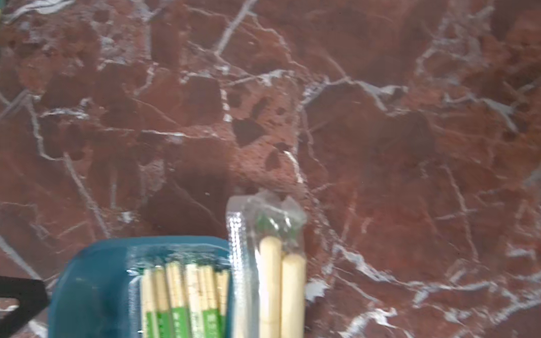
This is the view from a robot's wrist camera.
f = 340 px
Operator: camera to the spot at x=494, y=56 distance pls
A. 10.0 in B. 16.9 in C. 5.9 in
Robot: A.
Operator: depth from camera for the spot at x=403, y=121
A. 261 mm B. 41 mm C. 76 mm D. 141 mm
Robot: A.
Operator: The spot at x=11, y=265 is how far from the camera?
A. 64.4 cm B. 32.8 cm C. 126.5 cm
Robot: B.
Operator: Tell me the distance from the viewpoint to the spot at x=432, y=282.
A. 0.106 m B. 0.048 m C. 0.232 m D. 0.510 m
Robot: C.
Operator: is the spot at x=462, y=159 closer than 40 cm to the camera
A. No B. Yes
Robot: B.
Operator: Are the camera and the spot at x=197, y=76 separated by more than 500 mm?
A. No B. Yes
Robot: A.
